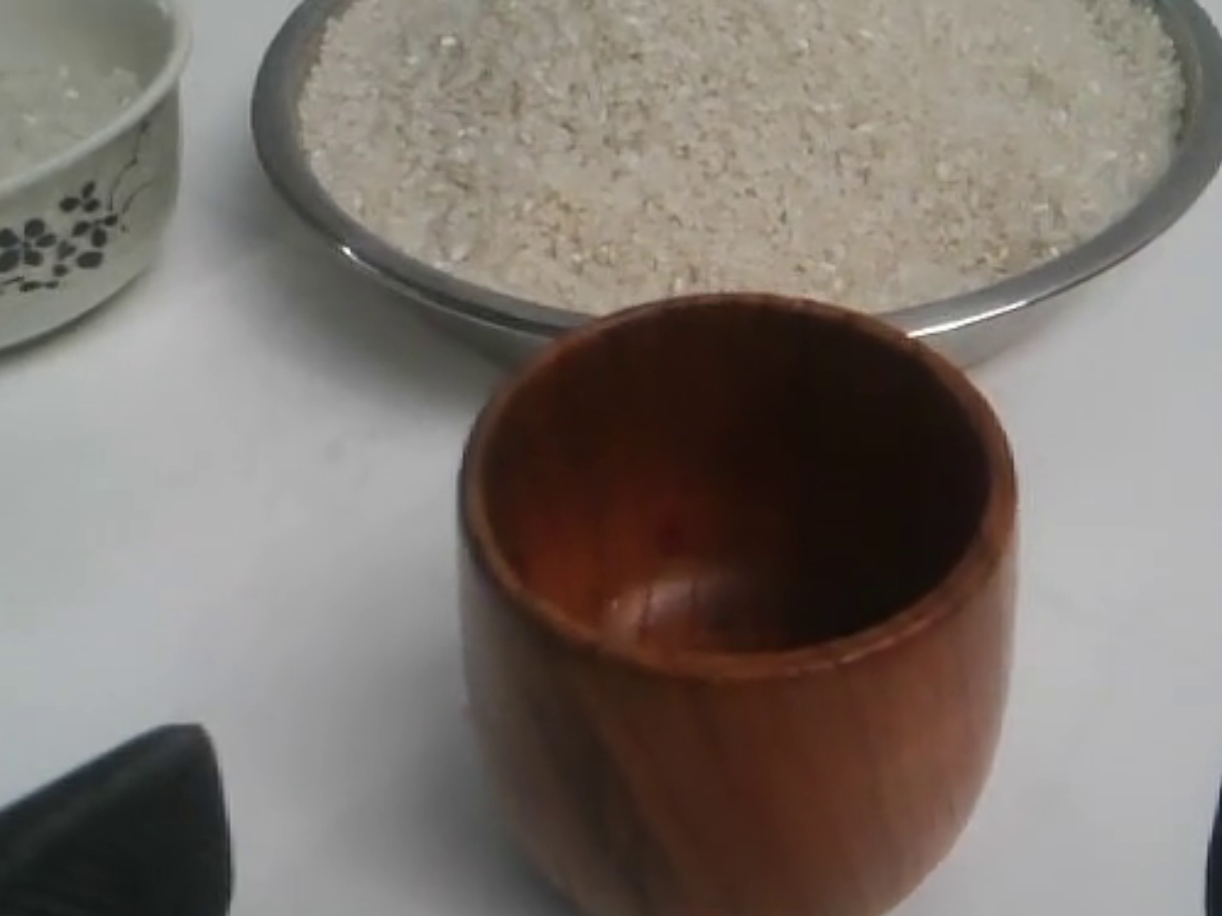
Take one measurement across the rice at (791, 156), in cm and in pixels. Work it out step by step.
Actual span: about 19.8 cm
Opposite edges: (309, 156), (1169, 156)
Apparent span = 1169 - 309 = 860 px
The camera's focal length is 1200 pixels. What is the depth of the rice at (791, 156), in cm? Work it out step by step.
Depth = focal length * actual span / apparent span = 1200 * 19.8 / 860 = 27.6 cm
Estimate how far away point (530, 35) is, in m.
0.289
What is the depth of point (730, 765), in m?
0.133
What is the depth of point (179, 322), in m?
0.296
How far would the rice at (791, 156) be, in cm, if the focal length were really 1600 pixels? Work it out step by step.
Depth = focal length * actual span / apparent span = 1600 * 19.8 / 860 = 36.8 cm
